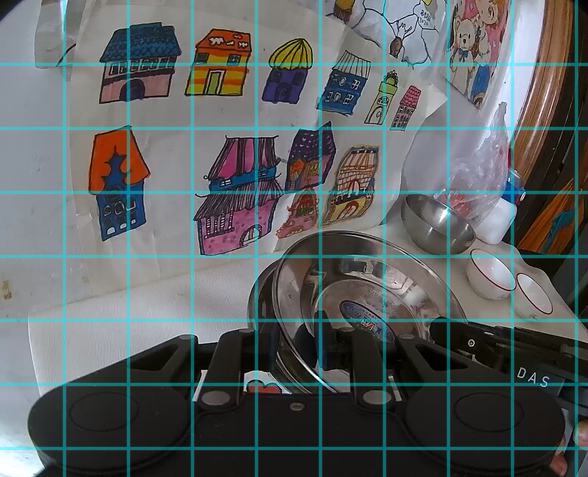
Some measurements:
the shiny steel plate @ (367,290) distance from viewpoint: 21 cm
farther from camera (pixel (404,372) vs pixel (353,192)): pixel (353,192)
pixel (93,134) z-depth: 12 cm
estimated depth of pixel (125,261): 19 cm
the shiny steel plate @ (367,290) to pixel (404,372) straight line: 13 cm
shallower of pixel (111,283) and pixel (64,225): pixel (64,225)
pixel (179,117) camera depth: 15 cm
